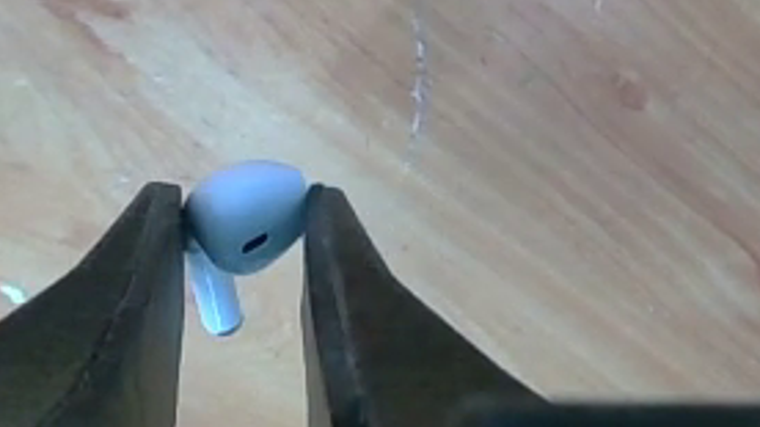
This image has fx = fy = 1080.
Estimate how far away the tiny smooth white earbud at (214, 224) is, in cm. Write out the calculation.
Physical span ≈ 1.4 cm
Endpoints: (184, 203), (270, 263)
Span in pixels = √((270 − 184)² + (263 − 203)²) = 105 px
Distance from the camera = focal length × physical span / span in pixels = 1080 × 1.4 / 105 = 14.4 cm
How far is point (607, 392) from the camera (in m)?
0.242
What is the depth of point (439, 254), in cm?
23.2
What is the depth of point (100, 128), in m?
0.226
